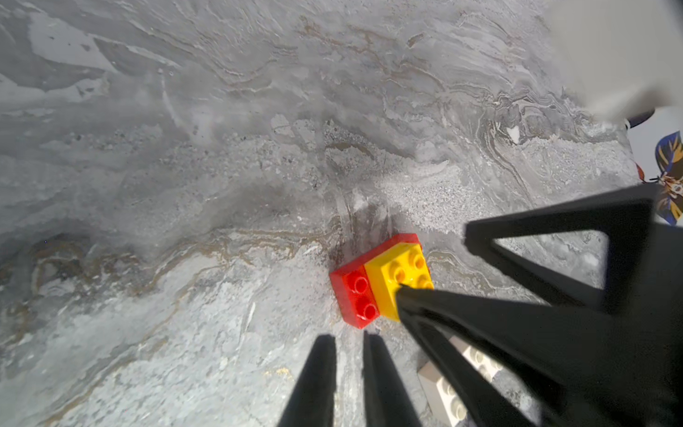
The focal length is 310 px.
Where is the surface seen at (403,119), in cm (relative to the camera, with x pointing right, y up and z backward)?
(5.0, 7.1, -24.3)

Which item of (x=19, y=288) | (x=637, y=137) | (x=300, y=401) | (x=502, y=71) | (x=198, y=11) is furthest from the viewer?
(x=637, y=137)

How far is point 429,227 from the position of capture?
0.815 ft

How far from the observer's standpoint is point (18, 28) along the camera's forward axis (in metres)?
0.138

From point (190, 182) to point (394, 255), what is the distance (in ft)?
0.397

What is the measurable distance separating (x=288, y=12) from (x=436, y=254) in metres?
0.198

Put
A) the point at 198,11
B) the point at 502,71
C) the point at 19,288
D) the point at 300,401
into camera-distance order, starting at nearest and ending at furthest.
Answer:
the point at 300,401
the point at 19,288
the point at 198,11
the point at 502,71

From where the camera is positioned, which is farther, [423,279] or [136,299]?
[423,279]

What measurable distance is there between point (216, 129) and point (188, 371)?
11.8cm

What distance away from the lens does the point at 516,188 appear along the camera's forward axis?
307 millimetres

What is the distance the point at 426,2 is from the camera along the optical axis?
265 millimetres

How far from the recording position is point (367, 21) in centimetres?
23.2

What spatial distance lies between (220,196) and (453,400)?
196 mm

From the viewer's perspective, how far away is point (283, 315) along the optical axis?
190 mm

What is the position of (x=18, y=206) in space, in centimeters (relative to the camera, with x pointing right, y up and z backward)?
(-13.7, 0.3, -13.8)

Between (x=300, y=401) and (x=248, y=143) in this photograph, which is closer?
(x=300, y=401)

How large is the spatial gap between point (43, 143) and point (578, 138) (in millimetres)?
500

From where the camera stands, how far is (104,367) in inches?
5.94

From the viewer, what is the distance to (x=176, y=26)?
168 millimetres

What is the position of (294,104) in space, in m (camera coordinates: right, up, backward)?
(-0.031, 0.067, -0.199)

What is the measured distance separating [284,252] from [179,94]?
0.332 feet

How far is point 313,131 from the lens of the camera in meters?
0.205

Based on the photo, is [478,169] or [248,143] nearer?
[248,143]
